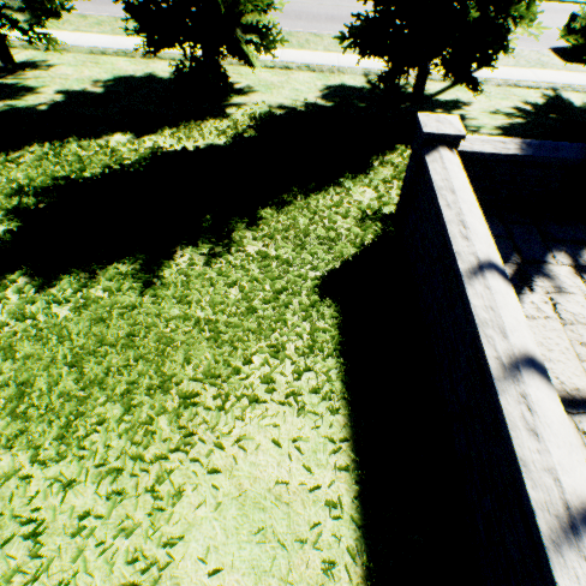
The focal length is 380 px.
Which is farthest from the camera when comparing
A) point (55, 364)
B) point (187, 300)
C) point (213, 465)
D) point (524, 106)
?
point (524, 106)

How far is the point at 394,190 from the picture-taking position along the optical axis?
20.0 ft

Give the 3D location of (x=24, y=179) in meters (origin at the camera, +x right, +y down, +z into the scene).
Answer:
(-4.08, -1.76, 6.11)

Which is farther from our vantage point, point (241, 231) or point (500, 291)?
point (241, 231)

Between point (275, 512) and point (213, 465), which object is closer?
point (275, 512)

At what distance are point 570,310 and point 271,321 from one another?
2.94 m

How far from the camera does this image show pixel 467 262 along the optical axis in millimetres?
2825

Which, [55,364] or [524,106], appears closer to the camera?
[55,364]

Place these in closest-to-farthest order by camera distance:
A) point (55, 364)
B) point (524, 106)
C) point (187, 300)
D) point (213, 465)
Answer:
point (213, 465), point (55, 364), point (187, 300), point (524, 106)

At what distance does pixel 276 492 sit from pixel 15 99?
35.4ft

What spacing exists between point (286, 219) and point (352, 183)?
5.36ft

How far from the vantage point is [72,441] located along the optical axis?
10.5 feet

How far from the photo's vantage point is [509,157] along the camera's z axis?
3.96 metres

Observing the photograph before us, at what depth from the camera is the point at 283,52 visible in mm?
11694

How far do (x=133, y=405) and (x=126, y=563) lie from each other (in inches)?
43.6

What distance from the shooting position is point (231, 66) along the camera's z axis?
11.0 meters

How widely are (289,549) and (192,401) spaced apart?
133 cm

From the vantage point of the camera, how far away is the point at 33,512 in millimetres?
2878

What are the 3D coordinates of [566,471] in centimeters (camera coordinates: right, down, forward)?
(135, 87, 186)

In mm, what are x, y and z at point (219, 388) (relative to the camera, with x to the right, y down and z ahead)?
(-628, 820, 3482)

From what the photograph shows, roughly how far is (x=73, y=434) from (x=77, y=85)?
9935 millimetres

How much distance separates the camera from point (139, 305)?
4.22 m

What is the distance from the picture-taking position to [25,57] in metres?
11.0
